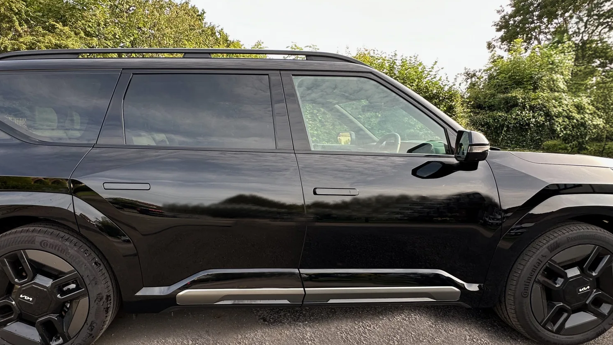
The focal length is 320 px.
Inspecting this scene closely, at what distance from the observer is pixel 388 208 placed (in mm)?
2020

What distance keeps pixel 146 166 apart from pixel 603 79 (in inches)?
692

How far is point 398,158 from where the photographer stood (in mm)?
2114

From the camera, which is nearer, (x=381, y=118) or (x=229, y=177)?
(x=229, y=177)

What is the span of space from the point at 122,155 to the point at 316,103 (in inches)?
51.8

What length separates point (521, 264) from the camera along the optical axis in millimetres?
2238

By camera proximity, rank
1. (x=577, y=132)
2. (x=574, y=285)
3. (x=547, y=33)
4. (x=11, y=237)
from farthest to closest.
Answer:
(x=547, y=33) → (x=577, y=132) → (x=574, y=285) → (x=11, y=237)

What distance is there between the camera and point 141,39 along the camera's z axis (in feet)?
30.3

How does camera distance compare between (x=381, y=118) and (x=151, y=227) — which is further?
(x=381, y=118)

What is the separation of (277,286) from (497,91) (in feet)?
37.9

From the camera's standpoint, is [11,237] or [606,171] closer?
[11,237]

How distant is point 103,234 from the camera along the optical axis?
1.81 m

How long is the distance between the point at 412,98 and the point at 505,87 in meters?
10.7

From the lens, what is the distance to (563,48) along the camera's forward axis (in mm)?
12606

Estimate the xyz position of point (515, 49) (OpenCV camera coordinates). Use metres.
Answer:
(6.92, -4.12, 11.60)

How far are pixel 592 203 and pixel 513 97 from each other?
9817 mm

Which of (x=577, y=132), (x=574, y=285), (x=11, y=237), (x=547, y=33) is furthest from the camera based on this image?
(x=547, y=33)

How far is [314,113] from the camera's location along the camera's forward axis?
2.30m

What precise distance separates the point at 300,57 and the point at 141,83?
111 centimetres

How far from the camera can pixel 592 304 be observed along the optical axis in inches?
94.5

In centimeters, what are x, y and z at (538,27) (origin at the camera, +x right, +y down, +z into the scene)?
(1349, -852, 2050)

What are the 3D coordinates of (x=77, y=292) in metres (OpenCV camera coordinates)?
(-1.39, 0.72, 1.84)

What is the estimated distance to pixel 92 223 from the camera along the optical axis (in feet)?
5.88
